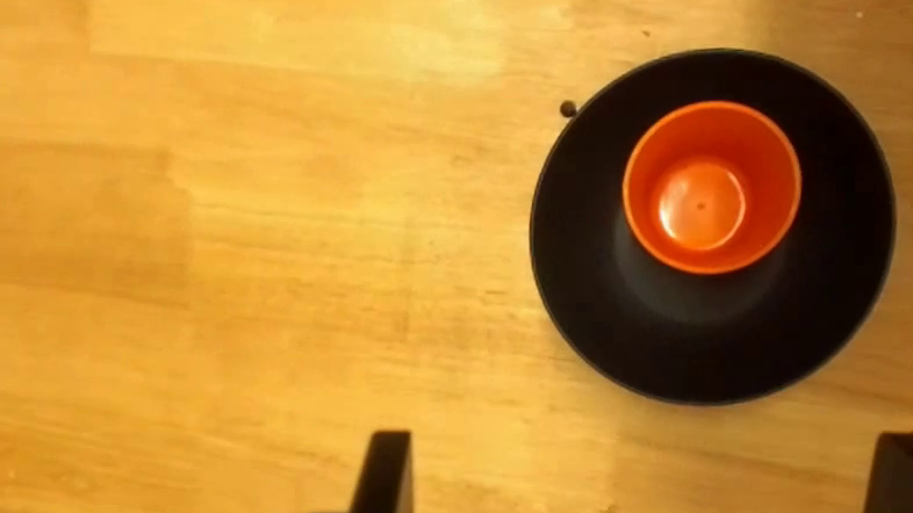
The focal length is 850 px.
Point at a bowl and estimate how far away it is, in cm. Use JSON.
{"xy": [716, 362], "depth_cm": 46.0}
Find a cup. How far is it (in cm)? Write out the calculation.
Location: (712, 182)
Endpoints: (623, 188), (800, 188)
Size in the image = 800 - 623 = 177 px
Actual size: about 8.8 cm
Depth = focal length * actual size / size in the image = 850 * 8.8 / 177 = 42.3 cm
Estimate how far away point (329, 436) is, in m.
0.541
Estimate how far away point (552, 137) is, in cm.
49.1
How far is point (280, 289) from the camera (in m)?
0.536
